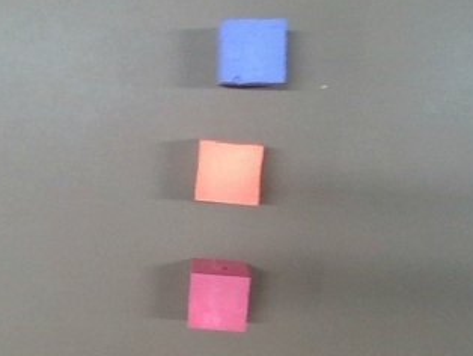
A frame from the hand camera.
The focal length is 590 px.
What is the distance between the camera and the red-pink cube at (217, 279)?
~59.5 centimetres
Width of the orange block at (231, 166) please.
~6.1 centimetres
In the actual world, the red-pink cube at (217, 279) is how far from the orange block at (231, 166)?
~11.5 centimetres
